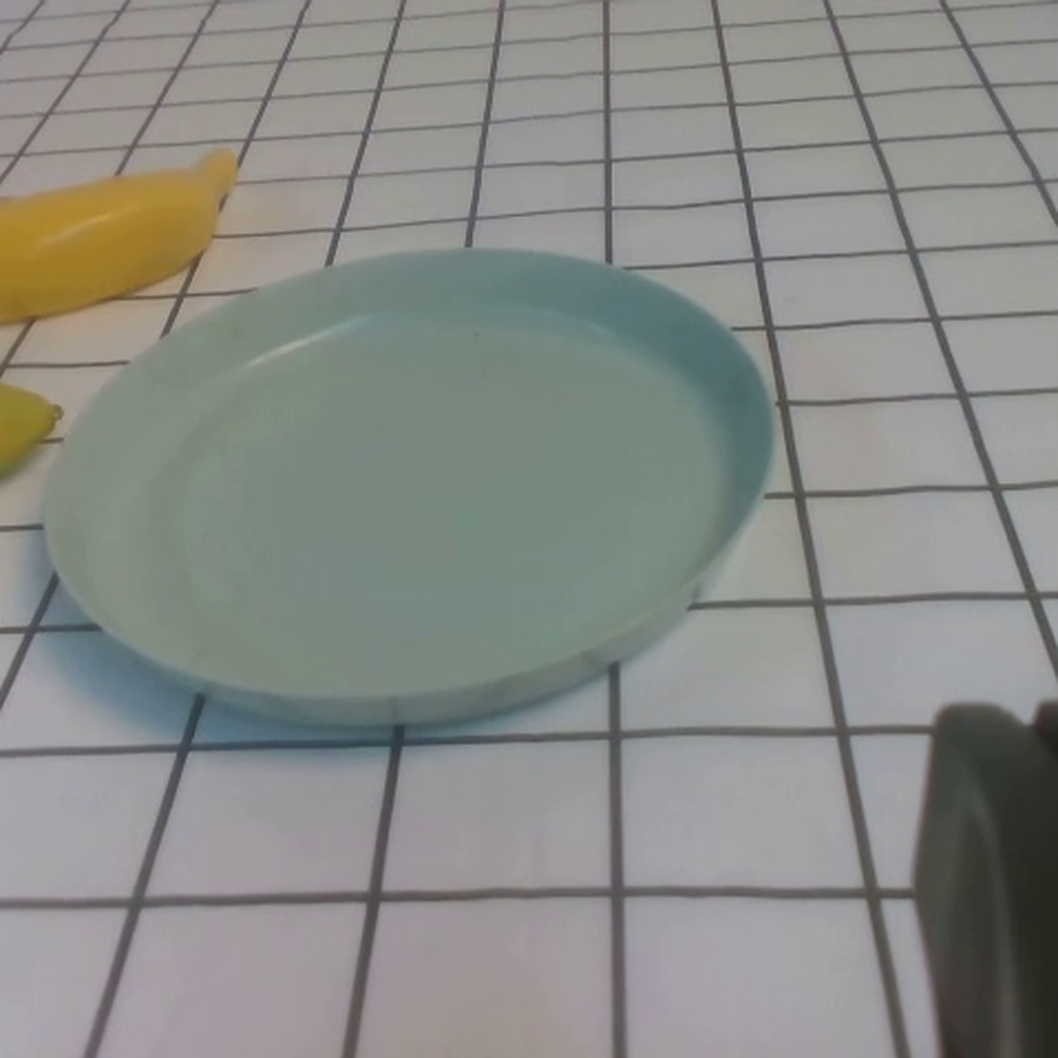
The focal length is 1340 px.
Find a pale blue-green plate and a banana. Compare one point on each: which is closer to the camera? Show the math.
Pale blue-green plate: at (409, 487), depth ≈ 37.0 cm
Banana: at (56, 252), depth ≈ 44.7 cm
Compare the depths: 37.0 < 44.7
Closer to the camera: pale blue-green plate
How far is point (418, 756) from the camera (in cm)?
29.9
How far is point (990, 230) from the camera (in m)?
0.45
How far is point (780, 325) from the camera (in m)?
0.42
